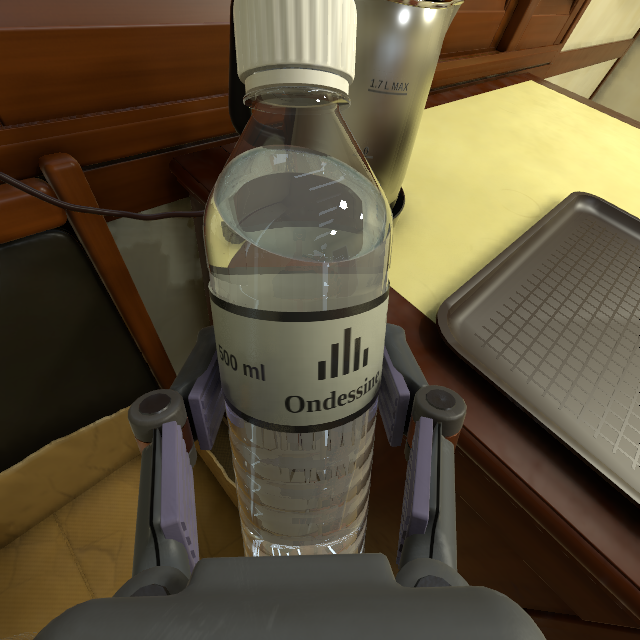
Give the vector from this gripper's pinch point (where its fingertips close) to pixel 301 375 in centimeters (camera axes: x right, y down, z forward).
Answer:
(0.2, -0.3, -4.4)

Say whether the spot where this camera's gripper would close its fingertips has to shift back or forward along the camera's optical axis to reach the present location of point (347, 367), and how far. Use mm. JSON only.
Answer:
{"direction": "back", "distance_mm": 40}

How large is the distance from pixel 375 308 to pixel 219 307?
0.045 meters

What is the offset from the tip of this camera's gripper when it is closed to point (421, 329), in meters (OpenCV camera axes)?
(0.105, -0.009, 0.187)

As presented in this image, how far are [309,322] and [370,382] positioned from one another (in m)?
0.034

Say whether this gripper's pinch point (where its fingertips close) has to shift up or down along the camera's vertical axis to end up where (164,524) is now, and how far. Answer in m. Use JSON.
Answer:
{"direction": "down", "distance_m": 0.024}

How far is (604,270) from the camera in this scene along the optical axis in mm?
430

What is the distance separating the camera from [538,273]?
40.3 centimetres

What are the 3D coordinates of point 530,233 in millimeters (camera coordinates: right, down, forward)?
(267, -110, 422)

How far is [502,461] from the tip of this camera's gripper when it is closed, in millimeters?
212

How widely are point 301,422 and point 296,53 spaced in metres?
0.094

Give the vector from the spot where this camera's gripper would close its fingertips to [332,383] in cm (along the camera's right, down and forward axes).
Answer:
(1.1, 0.0, -4.0)

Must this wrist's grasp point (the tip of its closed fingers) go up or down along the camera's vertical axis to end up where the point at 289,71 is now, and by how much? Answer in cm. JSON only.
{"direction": "up", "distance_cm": 7.7}

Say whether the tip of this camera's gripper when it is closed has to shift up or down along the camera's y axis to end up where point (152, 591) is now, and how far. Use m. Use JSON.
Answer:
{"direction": "down", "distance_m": 0.028}

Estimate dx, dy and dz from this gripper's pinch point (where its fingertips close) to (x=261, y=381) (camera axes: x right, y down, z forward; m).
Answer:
(-0.010, -0.001, -0.041)

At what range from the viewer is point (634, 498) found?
23.5 cm

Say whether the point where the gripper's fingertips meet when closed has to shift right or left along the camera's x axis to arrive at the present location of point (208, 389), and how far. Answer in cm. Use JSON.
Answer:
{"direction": "left", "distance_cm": 2.9}

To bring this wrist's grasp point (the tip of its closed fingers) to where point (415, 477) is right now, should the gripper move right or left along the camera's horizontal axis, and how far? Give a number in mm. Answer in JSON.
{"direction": "right", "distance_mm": 29}

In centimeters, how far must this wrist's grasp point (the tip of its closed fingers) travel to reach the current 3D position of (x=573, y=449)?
24.3

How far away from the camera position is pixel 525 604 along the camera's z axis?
362 millimetres
